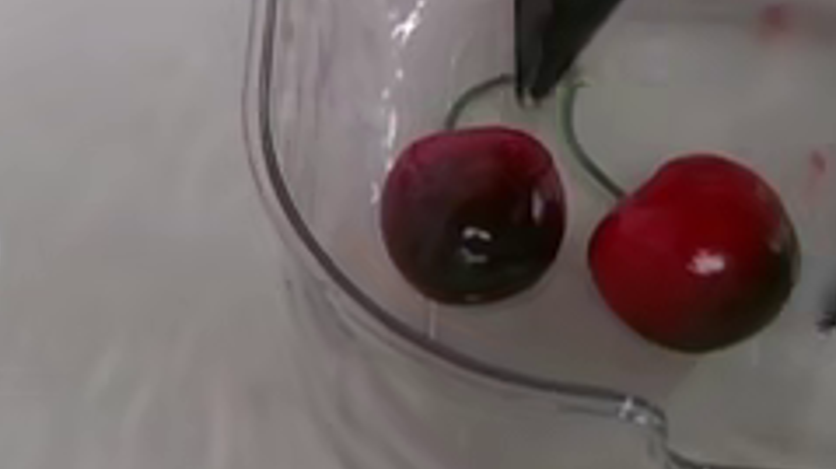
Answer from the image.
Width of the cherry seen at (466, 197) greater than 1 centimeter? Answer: yes
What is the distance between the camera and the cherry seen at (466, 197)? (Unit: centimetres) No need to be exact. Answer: The camera is 22 centimeters from the cherry seen at (466, 197).
